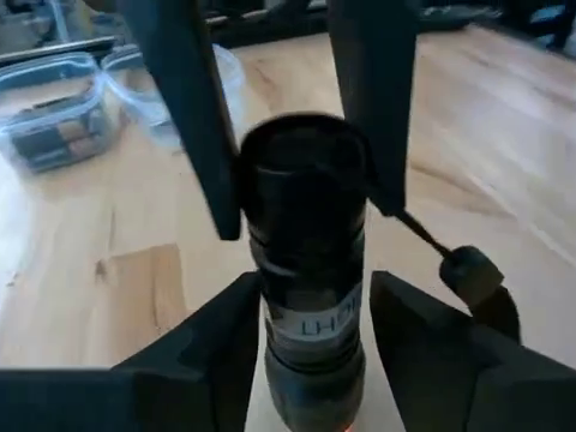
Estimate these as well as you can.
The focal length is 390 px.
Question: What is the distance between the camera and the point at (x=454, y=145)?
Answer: 279 mm

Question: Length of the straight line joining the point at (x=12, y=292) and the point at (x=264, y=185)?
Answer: 197 mm

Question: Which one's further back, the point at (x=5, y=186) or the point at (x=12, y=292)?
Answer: the point at (x=5, y=186)

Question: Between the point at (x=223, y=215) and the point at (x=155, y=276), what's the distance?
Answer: 135 mm

